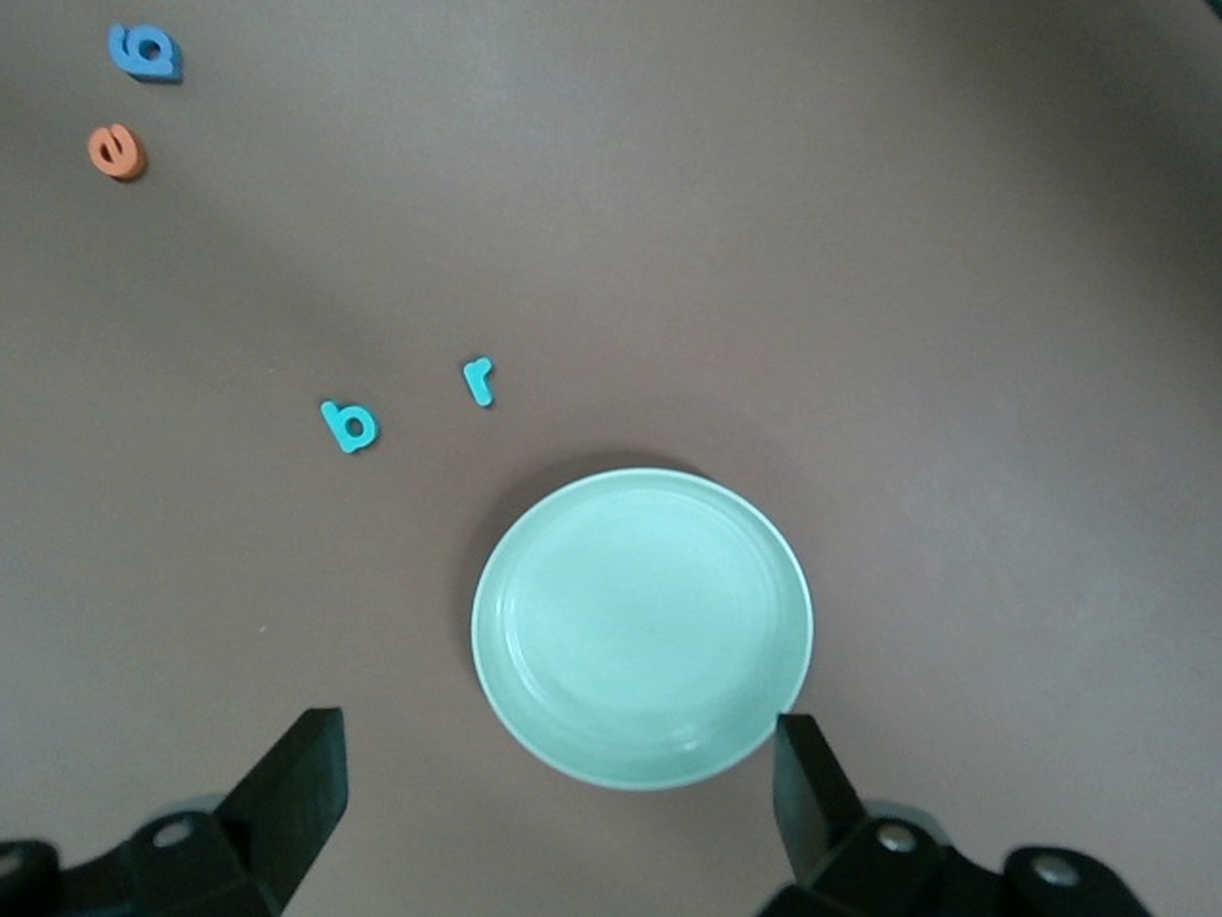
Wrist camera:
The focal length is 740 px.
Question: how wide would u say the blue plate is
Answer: Around 19.8 centimeters across.

